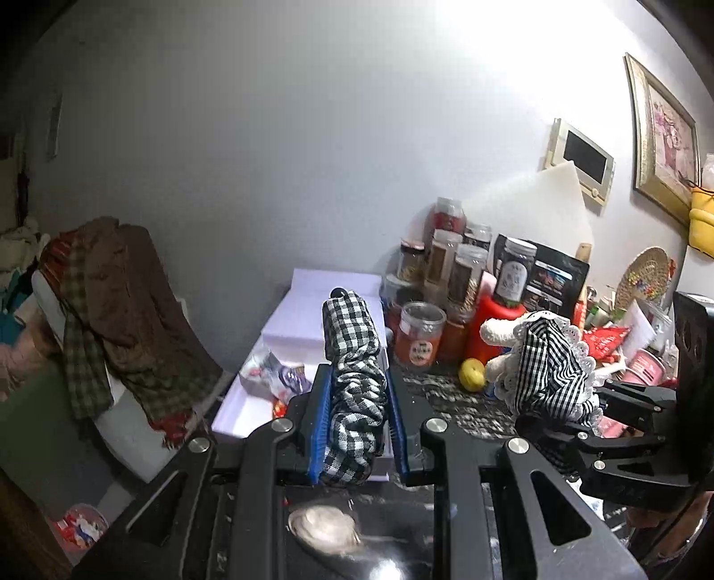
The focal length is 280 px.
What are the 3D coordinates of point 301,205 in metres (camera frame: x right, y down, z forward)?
(-0.137, -0.243, 0.646)

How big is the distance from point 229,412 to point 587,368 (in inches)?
15.37

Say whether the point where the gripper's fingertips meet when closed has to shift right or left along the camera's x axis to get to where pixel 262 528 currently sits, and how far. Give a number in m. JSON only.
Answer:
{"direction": "left", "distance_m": 0.019}

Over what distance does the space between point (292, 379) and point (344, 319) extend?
0.272 meters

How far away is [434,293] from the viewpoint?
1.785ft

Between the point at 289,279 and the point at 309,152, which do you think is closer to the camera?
the point at 309,152

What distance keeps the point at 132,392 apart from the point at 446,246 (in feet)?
2.979

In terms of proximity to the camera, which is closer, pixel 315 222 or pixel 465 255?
pixel 465 255

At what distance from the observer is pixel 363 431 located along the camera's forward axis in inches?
3.79

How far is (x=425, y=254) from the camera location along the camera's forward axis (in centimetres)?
61.9

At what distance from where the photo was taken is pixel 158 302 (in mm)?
709

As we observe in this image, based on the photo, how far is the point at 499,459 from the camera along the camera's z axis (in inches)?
2.51

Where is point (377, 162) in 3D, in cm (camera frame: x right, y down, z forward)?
(5.0, -32.5, 57.7)

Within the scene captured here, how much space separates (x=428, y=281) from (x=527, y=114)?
503mm

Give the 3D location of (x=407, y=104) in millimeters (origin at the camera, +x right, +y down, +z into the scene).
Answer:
(118, -458, 505)

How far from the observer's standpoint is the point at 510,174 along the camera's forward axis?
1.732ft

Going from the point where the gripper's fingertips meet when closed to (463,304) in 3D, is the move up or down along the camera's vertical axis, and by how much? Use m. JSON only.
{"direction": "up", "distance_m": 0.029}

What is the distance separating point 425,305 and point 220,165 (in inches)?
25.49

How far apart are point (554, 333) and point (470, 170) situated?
54.1 cm

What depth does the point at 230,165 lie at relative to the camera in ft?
2.038

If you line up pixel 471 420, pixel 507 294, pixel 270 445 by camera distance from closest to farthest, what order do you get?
pixel 270 445 < pixel 471 420 < pixel 507 294

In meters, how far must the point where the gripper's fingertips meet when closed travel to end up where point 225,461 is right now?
0.078

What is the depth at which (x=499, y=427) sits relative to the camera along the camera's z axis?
380mm

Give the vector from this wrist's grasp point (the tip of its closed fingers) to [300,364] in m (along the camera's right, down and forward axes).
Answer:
(-0.100, 0.078, 0.353)

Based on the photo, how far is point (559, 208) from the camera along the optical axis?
0.516 meters

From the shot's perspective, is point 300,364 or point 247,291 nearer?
point 300,364

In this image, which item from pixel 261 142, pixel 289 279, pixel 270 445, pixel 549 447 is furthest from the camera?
pixel 289 279
